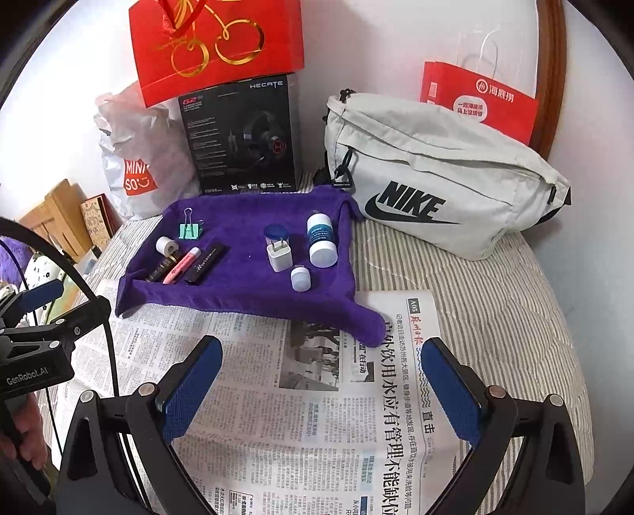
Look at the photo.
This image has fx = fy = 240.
the point at [454, 435]/the point at [477, 86] farther from lens: point at [477, 86]
sensor-to-point at [378, 361] distance (inches): 9.4
more distant of the point at [443, 369] / the point at [199, 435]: point at [199, 435]
